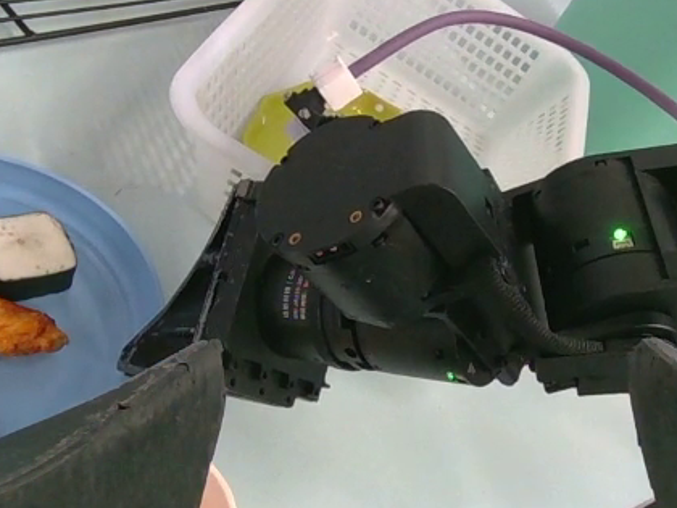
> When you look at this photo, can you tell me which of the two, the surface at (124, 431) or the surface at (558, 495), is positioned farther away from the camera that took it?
The surface at (558, 495).
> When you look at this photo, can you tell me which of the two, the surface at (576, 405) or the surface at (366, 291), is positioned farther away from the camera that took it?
The surface at (576, 405).
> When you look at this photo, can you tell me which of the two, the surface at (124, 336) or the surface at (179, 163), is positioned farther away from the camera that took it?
The surface at (179, 163).
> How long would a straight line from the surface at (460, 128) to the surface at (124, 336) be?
38.8 cm.
